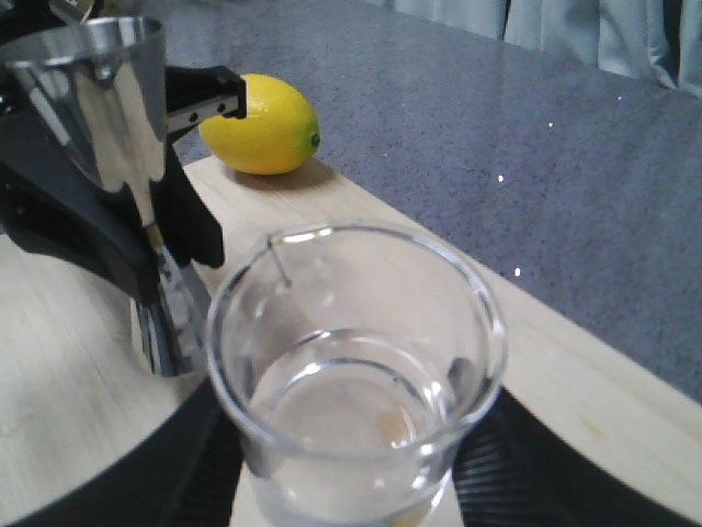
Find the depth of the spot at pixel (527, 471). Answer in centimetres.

7.4 cm.

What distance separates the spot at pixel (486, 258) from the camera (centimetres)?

33.0 cm.

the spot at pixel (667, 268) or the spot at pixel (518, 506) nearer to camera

The spot at pixel (518, 506).

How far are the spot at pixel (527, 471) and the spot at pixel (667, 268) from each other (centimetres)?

29.1 cm.

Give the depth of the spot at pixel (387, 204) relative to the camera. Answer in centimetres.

34.7 cm.

